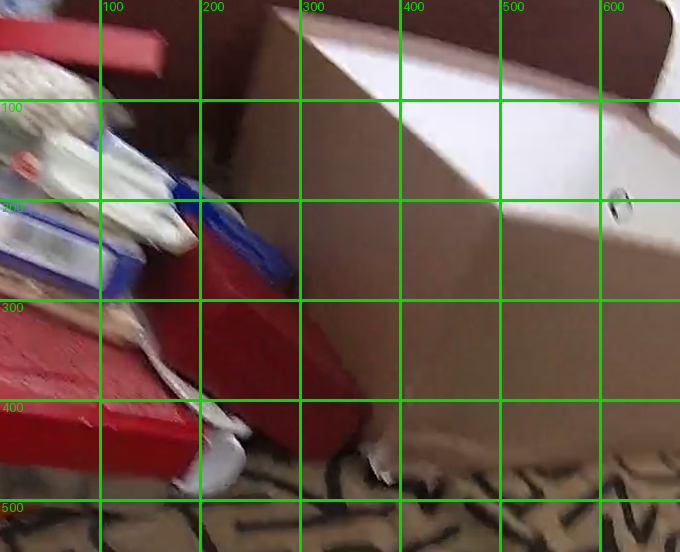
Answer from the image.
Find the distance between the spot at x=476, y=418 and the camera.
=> From the viewpoint of this photo, the spot at x=476, y=418 is 0.269 meters away.
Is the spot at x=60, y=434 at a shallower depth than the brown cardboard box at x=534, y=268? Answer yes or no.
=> Yes.
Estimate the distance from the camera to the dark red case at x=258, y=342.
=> The dark red case at x=258, y=342 has a depth from the camera of 0.238 meters.
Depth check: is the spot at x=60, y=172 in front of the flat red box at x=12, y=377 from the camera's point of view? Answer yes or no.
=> No.
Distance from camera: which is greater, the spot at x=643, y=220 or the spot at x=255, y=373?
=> Between the spot at x=255, y=373 and the spot at x=643, y=220, the one that lies farther from the camera is the spot at x=643, y=220.
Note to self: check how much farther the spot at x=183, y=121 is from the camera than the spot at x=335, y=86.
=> From the viewpoint, the spot at x=183, y=121 is farther than the spot at x=335, y=86 by approximately 0.141 meters.
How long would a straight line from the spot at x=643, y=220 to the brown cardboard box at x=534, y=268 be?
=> As the crow flies, the spot at x=643, y=220 to the brown cardboard box at x=534, y=268 is 0.340 meters.
